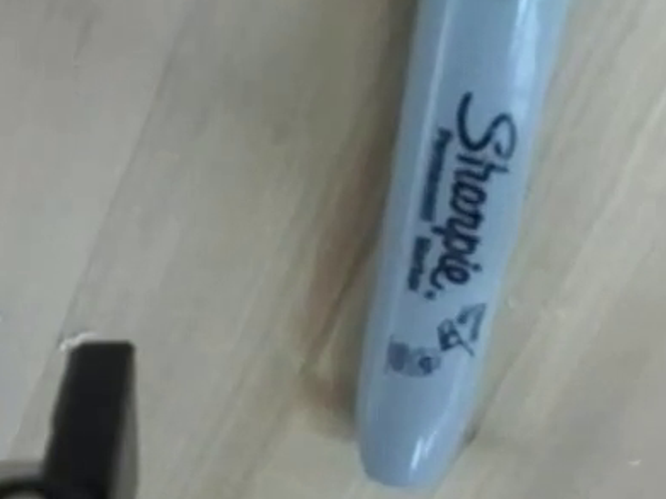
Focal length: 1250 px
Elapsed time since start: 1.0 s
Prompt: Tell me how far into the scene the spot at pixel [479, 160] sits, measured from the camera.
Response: 0.184 meters

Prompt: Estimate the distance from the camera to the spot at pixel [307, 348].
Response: 0.212 meters

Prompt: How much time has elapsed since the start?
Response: 1.0 s

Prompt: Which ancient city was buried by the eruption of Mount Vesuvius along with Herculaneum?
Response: Pompeii

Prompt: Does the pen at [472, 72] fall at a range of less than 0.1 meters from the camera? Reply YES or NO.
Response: NO

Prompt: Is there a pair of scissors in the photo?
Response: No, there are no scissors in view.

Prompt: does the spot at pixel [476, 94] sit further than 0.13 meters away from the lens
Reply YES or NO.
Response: YES

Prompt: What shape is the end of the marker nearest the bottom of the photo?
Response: Rounded and tapered

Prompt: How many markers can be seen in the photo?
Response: There is one marker.

